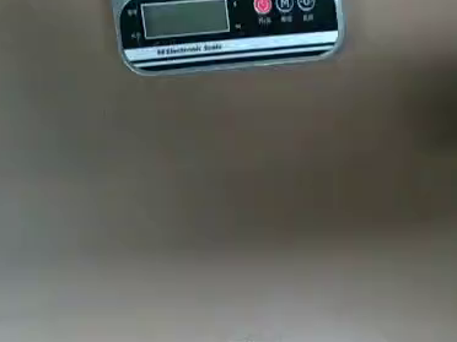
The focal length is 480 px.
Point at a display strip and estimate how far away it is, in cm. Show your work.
Position in the image: (186, 19)
Edges: (142, 21), (227, 14)
Size in pixels = √((227 - 142)² + (21 - 14)²) = 85 px
True size ≈ 5.4 cm
Depth = focal length × true size / size in pixels = 480 × 5.4 / 85 = 30.5 cm
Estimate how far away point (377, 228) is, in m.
0.352
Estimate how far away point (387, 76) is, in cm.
34.3
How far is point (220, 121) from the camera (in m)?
0.332
